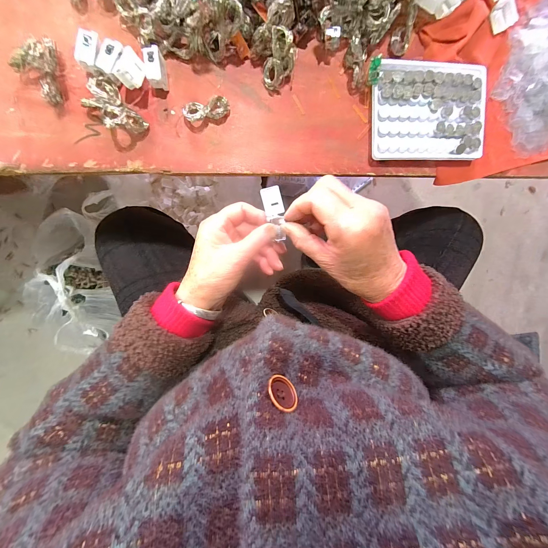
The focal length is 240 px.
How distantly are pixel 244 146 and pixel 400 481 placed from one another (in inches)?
11.26

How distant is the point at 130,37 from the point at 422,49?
29.7 centimetres

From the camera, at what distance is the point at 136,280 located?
37.6 cm

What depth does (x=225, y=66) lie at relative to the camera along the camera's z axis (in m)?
0.237

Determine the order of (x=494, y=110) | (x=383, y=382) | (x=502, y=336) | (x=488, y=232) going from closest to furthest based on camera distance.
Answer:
(x=383, y=382)
(x=502, y=336)
(x=494, y=110)
(x=488, y=232)

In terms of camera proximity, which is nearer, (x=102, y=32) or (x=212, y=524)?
(x=212, y=524)

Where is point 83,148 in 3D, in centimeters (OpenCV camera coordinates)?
(-17.8, -11.7, 22.8)

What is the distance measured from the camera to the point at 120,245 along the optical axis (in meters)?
0.369

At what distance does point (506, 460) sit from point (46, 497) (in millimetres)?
309

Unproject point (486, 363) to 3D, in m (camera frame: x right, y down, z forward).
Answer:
(0.211, 0.089, 0.242)

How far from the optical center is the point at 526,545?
0.116 m

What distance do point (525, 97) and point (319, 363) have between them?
1.268 feet

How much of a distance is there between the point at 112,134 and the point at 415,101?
12.15 inches

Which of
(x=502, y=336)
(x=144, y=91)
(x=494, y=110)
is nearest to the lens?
(x=144, y=91)

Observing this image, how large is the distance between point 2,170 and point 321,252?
0.300m

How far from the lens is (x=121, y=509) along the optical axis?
120mm

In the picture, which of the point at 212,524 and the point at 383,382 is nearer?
the point at 212,524

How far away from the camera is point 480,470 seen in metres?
0.133

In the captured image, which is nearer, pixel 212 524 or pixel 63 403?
pixel 212 524

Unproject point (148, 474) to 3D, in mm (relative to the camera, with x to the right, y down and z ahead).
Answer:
(-67, 107, 130)

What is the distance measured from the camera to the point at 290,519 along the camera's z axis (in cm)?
11.6

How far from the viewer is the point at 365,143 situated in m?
0.265

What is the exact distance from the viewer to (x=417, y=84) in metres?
0.253
